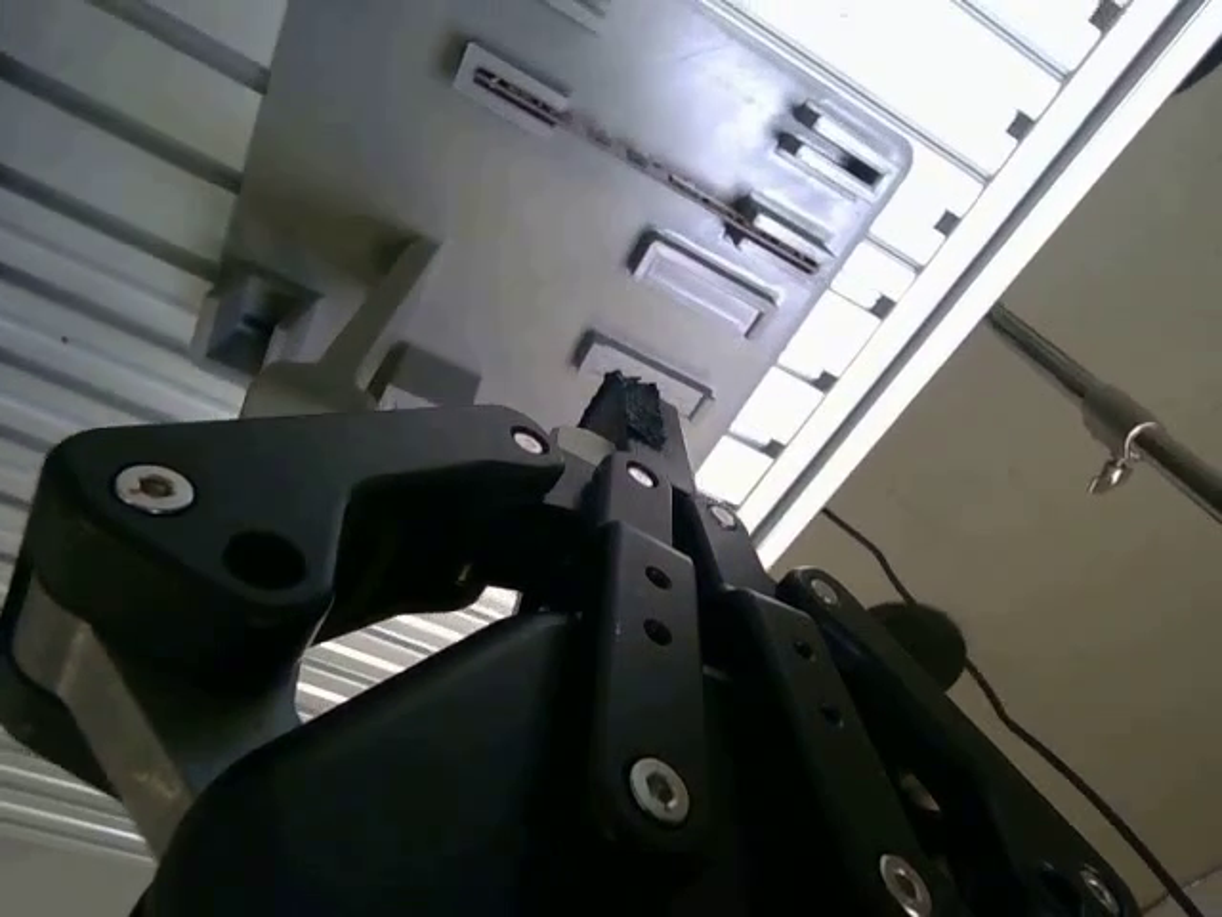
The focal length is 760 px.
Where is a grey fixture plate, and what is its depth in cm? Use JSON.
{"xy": [371, 153], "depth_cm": 27.4}
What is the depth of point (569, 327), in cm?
30.8
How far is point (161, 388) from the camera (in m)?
0.329
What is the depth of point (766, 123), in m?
0.268
